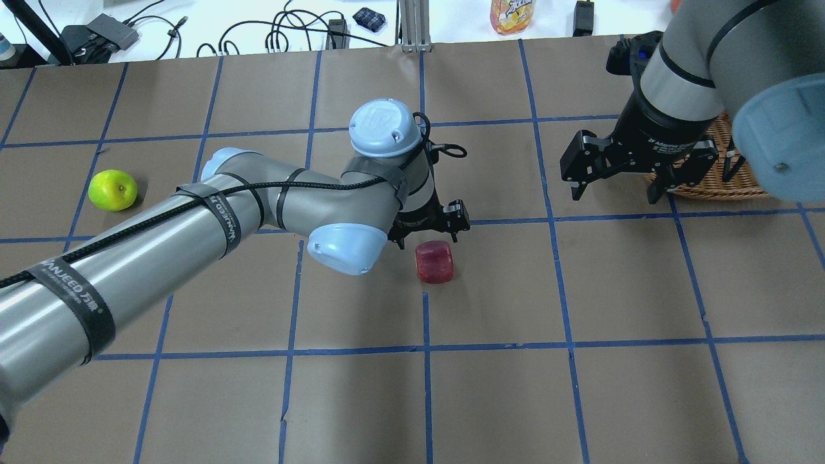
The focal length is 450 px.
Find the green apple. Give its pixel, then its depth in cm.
(112, 191), 87.4 cm
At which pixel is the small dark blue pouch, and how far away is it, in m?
(373, 20), 1.202 m
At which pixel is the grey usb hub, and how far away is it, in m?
(117, 32), 1.226 m
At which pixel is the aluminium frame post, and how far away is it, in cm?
(414, 15), 97.2 cm
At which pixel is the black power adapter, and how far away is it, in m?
(583, 11), 1.174 m
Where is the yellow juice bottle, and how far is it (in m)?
(507, 17), 1.139 m
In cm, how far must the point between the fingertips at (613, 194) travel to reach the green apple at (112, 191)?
89.1
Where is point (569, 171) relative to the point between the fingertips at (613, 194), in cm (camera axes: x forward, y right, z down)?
-5.3, -7.3, -2.1
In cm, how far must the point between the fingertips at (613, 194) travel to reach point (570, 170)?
9.4
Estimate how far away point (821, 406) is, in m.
0.717
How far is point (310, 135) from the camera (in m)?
0.987
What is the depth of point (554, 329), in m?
0.787
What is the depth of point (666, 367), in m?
0.749
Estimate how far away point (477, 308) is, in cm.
80.8
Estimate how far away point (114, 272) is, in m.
0.337
